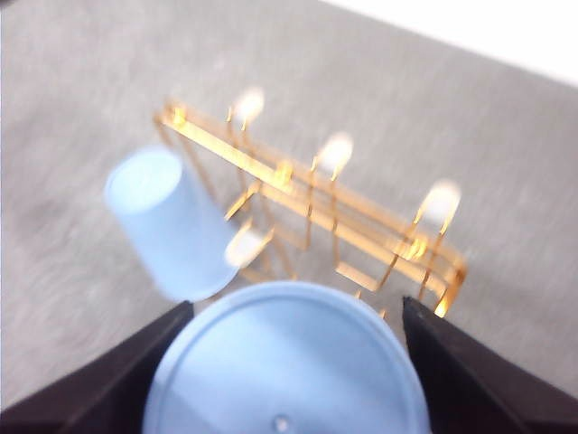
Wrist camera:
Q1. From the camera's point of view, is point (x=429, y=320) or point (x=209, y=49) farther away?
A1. point (x=209, y=49)

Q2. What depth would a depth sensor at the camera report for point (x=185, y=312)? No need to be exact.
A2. about 5 in

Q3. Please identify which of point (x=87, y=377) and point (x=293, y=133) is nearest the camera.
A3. point (x=87, y=377)

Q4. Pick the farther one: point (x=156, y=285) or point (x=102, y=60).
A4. point (x=102, y=60)

